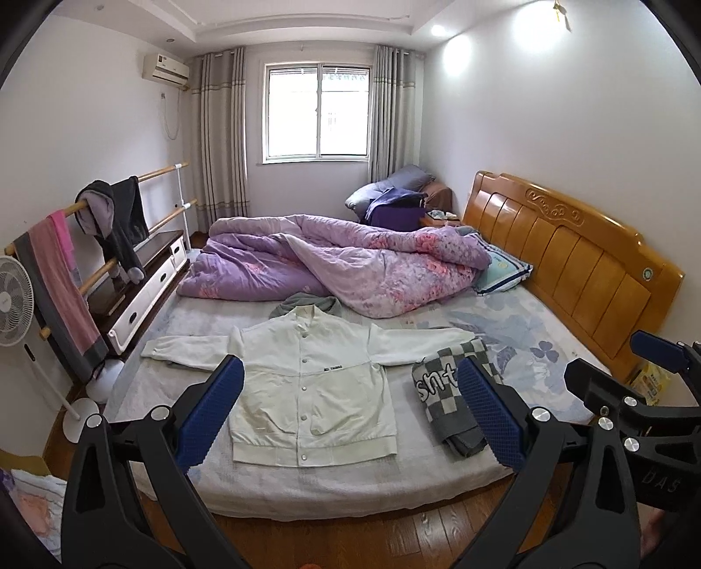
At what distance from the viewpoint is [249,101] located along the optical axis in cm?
319.3

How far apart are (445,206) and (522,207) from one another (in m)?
1.445

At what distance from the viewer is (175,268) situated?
2.670 meters

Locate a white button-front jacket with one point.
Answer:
(313,394)

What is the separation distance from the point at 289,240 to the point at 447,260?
0.899 m

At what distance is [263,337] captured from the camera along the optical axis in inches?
41.60

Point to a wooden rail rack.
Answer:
(98, 276)

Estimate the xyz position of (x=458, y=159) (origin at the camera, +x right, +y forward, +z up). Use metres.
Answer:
(1.262, 2.794, 1.506)

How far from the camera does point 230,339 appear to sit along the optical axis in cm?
102.4

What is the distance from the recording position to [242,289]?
1.280 m

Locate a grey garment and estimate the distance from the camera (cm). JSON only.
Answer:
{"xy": [307, 302], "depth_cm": 128.1}

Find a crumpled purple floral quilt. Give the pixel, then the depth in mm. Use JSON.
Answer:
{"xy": [351, 263], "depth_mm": 1359}

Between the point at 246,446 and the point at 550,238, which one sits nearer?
the point at 246,446

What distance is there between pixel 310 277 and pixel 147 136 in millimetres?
3057

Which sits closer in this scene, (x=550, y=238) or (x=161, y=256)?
(x=550, y=238)

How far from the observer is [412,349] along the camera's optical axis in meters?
1.048

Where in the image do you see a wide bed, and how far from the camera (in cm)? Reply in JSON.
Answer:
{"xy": [307, 490], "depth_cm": 58.2}

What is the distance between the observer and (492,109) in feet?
6.535

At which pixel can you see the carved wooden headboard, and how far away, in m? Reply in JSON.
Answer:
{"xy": [570, 245], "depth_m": 1.214}

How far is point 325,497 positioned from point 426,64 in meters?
4.994

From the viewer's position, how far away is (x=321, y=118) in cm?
357.3

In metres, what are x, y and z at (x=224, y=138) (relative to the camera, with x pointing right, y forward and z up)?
(-1.953, 3.325, 2.249)

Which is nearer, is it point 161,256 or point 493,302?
point 493,302
